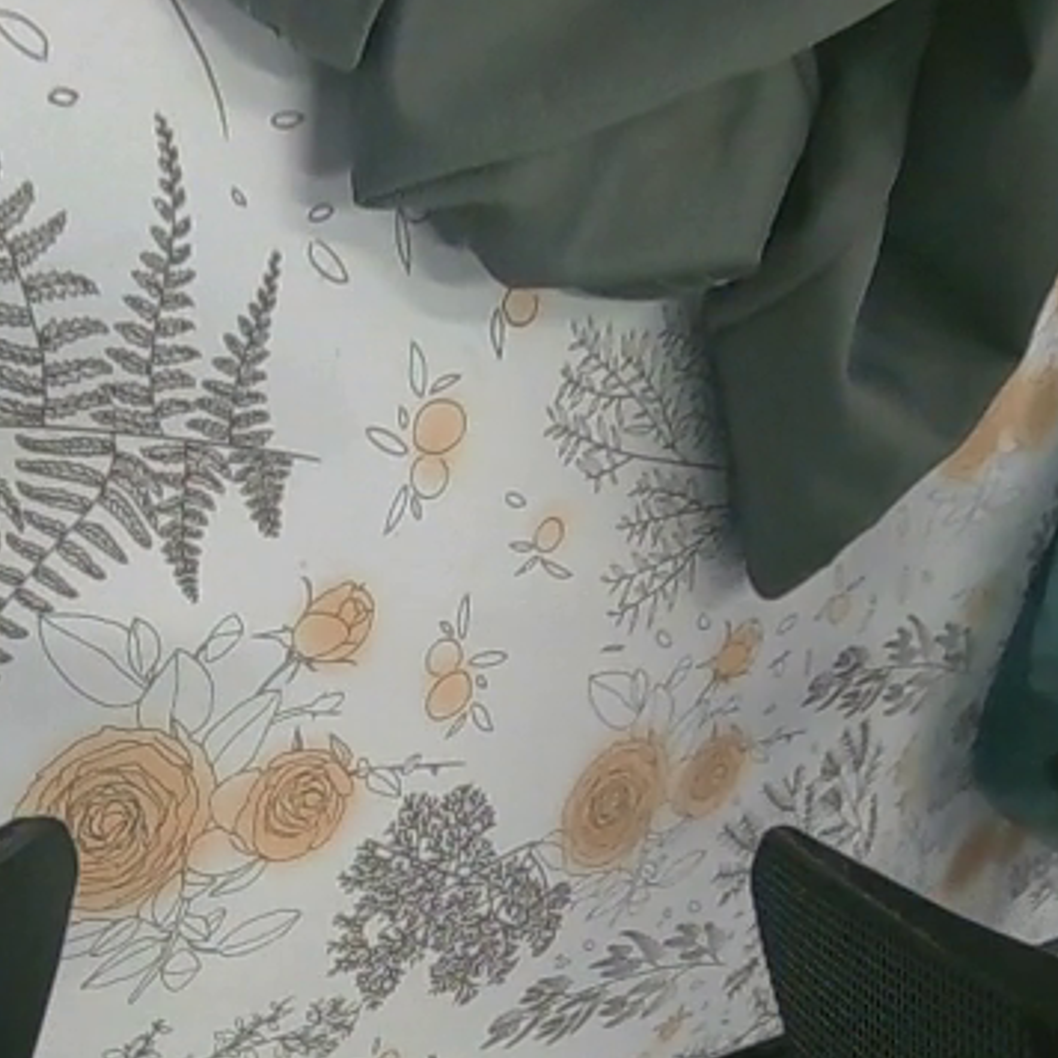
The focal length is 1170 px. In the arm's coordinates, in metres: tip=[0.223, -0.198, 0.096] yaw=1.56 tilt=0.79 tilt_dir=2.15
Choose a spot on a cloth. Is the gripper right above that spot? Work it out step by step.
Cloth: at (863, 161)
Where the gripper would land: (115, 651)
Error right in the picture ≈ 0.140 m
Error up in the picture ≈ 0.078 m
Picture right, in the arm's axes = (cos(yaw), sin(yaw)) = (cos(1.56), sin(1.56)) = (0.011, 1.000)
Picture up, in the arm's axes = (-sin(yaw), cos(yaw)) = (-1.000, 0.011)
Move = error right · picture right + error up · picture up = 0.140 · (0.011, 1.000) + 0.078 · (-1.000, 0.011) = (-0.076, 0.141) m
Target = tip + move = (0.223, -0.198) + (-0.076, 0.141) = (0.147, -0.057) m
Length of the move = √((-0.076)² + 0.141²) = 0.160 m
Lined up (within 0.02 m)? 0.160 ≥ 0.02, so no
